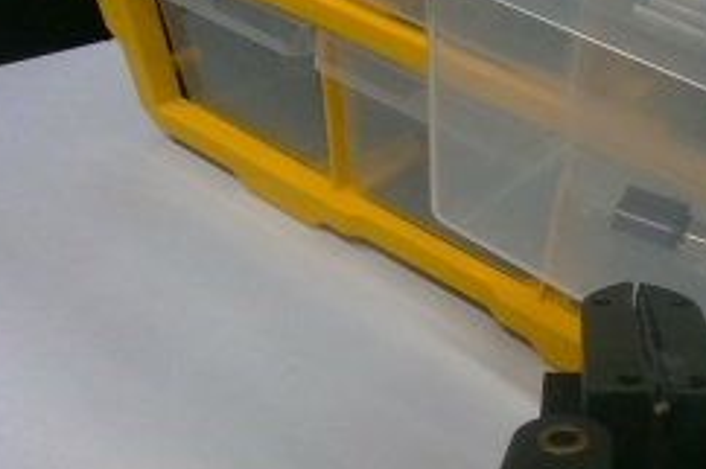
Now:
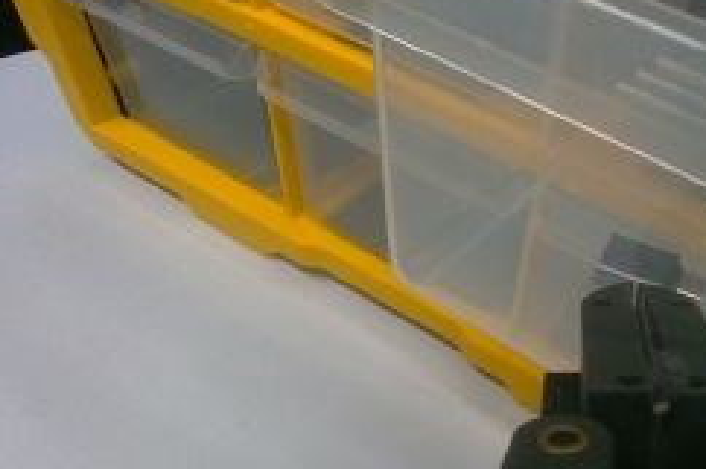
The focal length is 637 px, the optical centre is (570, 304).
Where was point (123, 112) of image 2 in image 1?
[184, 94]
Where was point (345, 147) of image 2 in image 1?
[391, 120]
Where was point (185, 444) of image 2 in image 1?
[239, 386]
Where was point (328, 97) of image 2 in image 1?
[379, 71]
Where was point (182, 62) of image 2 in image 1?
[243, 44]
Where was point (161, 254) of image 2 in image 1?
[216, 222]
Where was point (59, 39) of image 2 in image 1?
[133, 25]
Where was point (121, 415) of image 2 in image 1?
[181, 359]
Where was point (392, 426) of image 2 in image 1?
[427, 378]
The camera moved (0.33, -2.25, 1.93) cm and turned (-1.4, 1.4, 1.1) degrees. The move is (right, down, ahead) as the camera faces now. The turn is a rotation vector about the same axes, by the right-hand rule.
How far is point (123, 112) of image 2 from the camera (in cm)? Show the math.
Same point in image 1: (184, 94)
Lens distortion: small
With the camera's turn undone = (184, 94) rotated by (1.4, -1.4, -1.1) degrees = (155, 81)
Shift in x = 155 − 123 = 32 px
Pixels from centre = 155 − 570 = -415 px
Depth = (focal length × move right − pixels from centre × move ahead) / shift = (637 × 0.33 − (-415) × 1.93) / 32 = (210.21 − (-800.95)) / 32 = 1011.16 / 32 = 31.6 cm
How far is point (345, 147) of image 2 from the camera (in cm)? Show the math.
Same point in image 1: (391, 120)
Lens distortion: small
With the camera's turn undone = (391, 120) rotated by (1.4, -1.4, -1.1) degrees = (369, 105)
Shift in y = 105 − 147 = -42 px
Pixels from centre = 105 − 304 = -199 px
Depth = (focal length × move down − pixels from centre × move ahead) / shift = (637 × (-2.25) − (-199) × 1.93) / (-42) = (-1433.25 − (-384.07)) / (-42) = -1049.18 / (-42) = 25.0 cm
